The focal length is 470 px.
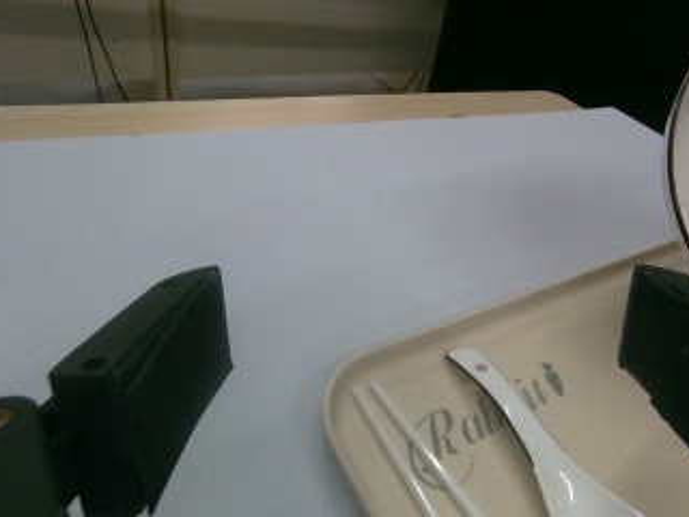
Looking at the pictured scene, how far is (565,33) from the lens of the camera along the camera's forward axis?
1239mm

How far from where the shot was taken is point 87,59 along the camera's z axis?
125.2 cm

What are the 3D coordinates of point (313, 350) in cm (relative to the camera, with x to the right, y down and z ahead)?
(-1.5, 4.5, 23.1)

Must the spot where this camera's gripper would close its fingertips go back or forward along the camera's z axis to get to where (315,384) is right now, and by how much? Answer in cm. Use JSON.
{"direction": "forward", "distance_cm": 10.4}

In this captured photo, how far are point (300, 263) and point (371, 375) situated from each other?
0.279 ft

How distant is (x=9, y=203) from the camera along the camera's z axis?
0.27 meters

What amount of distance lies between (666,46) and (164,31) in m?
1.27

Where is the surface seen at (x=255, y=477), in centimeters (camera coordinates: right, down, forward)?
(-3.4, 8.4, 18.1)

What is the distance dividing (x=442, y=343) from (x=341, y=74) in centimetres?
161.9

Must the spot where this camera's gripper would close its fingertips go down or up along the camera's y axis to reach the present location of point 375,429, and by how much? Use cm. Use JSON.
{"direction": "down", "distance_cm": 6.6}

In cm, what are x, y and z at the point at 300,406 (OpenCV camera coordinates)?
(-1.9, 6.5, 20.7)

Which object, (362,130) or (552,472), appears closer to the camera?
(552,472)

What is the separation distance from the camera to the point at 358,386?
8.40 inches

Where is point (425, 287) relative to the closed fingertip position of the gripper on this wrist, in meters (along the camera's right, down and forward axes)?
(0.031, 0.010, 0.166)

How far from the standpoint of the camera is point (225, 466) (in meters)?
0.18

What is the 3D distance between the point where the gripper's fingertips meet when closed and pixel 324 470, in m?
0.11

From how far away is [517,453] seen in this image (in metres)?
0.20

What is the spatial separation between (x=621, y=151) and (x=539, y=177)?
0.17 meters

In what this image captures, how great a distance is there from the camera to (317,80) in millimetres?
1676

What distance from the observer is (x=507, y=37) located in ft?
4.49

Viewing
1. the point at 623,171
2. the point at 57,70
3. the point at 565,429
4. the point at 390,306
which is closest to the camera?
the point at 565,429

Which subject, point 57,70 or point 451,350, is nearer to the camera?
point 451,350

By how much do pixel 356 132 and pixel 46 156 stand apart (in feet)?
0.76

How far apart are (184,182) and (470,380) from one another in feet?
0.72

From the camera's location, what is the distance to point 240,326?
0.769ft

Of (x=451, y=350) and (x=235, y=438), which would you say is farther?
(x=451, y=350)

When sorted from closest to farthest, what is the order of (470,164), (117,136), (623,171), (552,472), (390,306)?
(552,472)
(390,306)
(117,136)
(470,164)
(623,171)
